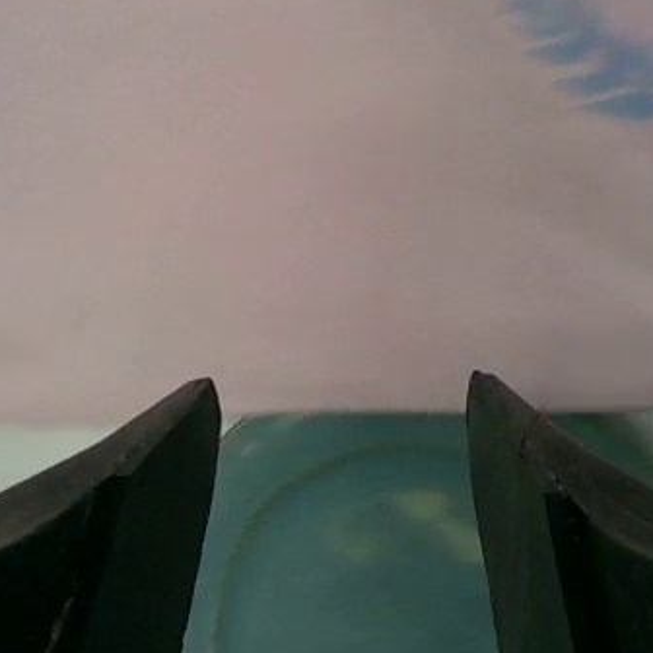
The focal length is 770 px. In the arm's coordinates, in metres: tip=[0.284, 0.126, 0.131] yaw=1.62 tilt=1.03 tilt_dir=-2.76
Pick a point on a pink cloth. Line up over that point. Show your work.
Pink cloth: at (319, 117)
Going straight down, the gripper lands at: (505, 373)
Offset right in the picture ≈ -0.062 m
Offset up in the picture ≈ 0.087 m
Picture right, in the arm's axes = (cos(yaw), sin(yaw)) = (cos(1.62), sin(1.62)) = (-0.049, 0.999)
Picture up, in the arm's axes = (-sin(yaw), cos(yaw)) = (-0.999, -0.049)
Move = offset right × picture right + offset up × picture up = -0.062 × (-0.049, 0.999) + 0.087 × (-0.999, -0.049) = (-0.084, -0.066) m
Target = tip + move = (0.284, 0.126) + (-0.084, -0.066) = (0.200, 0.060) m
Distance to move = √((-0.084)² + (-0.066)²) = 0.107 m
Lined up before moving (within 0.02 m)? 0.107 ≥ 0.02, so no
